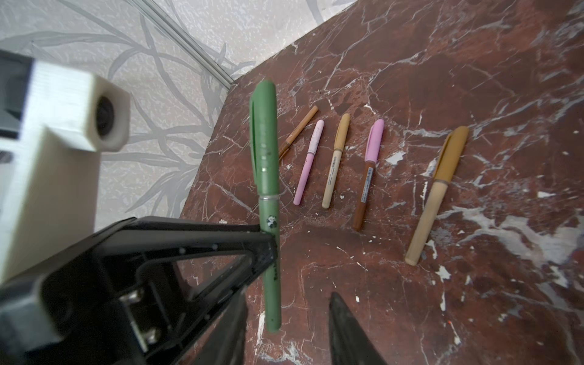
Does the brown pen at (297, 131) appear to the left or to the right of the gold-capped tan pen at (453, 147) in the frame? left
which direction does the gold-capped tan pen at (453, 147) need to be dragged to reach the pink pen at (315, 138), right or left? left
compared to the pink pen at (315, 138), is the green cap at (262, 100) closer to or farther from the camera? closer
which way does the green cap at (262, 100) need to move to get to the gold-capped tan pen at (453, 147)? left or right? right
Taking the gold-capped tan pen at (453, 147) as the reference, is the pink pen at (315, 138) farther or closer from the camera's point of view? farther
Compared with the gold-capped tan pen at (453, 147), is the brown pen at (297, 131) closer to the camera or farther from it? farther
